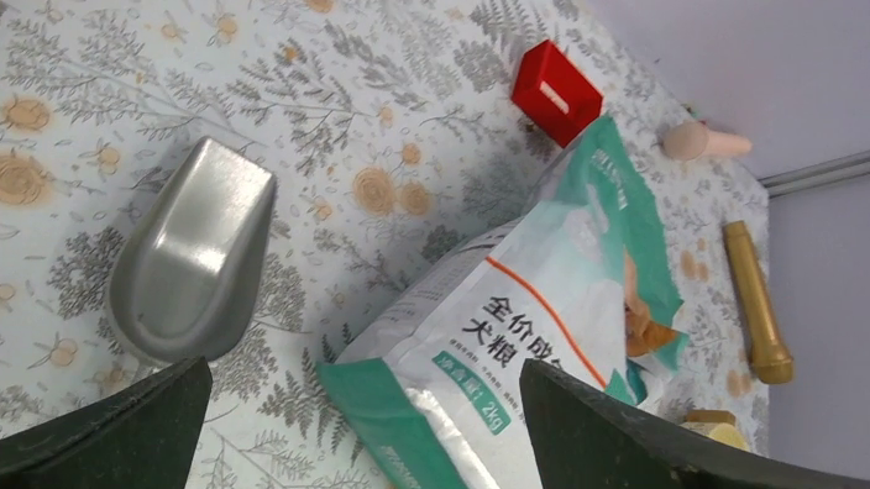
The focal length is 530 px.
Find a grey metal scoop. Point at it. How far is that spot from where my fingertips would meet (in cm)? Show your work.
Where the fingertips would meet: pixel (362, 369), depth ~ 14.9 cm
Grey metal scoop: pixel (188, 271), depth ~ 33.1 cm
Forward = object depth - fingertip depth = 33.1 - 14.9 = 18.2 cm
Right of the fingertips ~ -11.1 cm
Down from the fingertips ~ -3.8 cm
Straight-line distance = sqrt(forward**2 + right**2 + down**2) = sqrt(18.2**2 + (-11.1)**2 + (-3.8)**2) = 21.7 cm
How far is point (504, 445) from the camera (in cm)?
30.3
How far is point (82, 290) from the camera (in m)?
0.30
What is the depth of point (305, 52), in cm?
40.3
